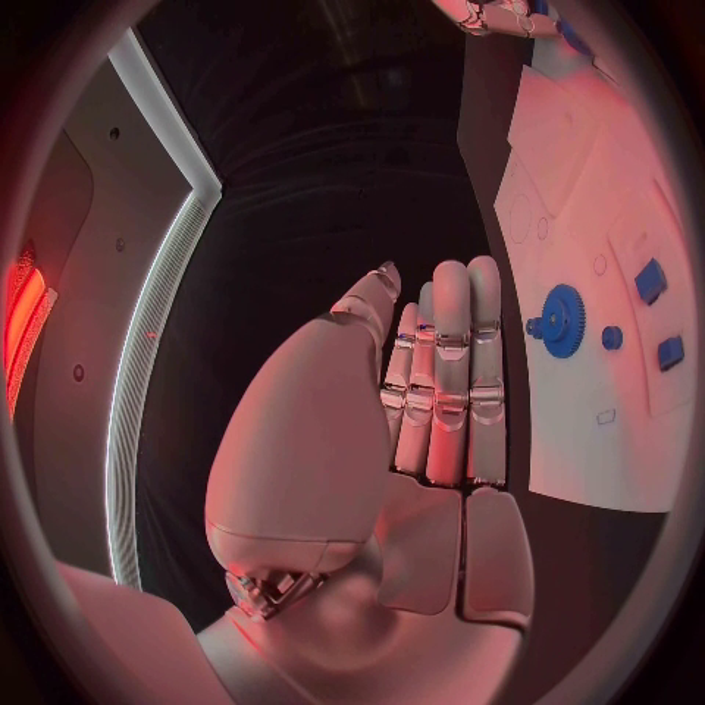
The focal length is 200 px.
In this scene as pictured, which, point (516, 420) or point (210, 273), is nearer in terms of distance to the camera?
point (516, 420)

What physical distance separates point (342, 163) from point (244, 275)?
0.75 m

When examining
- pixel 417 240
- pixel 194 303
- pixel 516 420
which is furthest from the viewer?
pixel 194 303

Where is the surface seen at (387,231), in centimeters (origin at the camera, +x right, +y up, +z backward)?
(13.4, 40.7, -77.5)

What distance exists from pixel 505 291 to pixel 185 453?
1389mm

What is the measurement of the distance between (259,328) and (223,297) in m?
0.35

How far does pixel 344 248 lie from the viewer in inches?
31.79

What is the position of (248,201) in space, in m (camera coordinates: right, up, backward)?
(-0.736, 0.837, -1.123)

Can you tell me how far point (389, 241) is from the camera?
75.9 cm

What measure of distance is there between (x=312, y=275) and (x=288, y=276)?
0.400 ft

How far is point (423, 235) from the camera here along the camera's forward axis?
725 millimetres

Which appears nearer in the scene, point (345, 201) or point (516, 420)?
point (516, 420)

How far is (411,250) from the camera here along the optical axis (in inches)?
28.49

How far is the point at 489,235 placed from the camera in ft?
1.10

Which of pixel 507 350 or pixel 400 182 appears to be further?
pixel 400 182

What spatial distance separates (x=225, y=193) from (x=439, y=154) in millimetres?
1665

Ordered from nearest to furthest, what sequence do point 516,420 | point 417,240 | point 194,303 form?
point 516,420 < point 417,240 < point 194,303

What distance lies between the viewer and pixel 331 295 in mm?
768

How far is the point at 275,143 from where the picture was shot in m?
1.06

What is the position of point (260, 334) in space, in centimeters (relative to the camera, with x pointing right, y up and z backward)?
(-41.4, 6.5, -82.0)

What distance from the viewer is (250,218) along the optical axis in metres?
1.06

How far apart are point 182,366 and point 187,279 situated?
560mm

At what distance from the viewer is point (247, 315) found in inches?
34.13
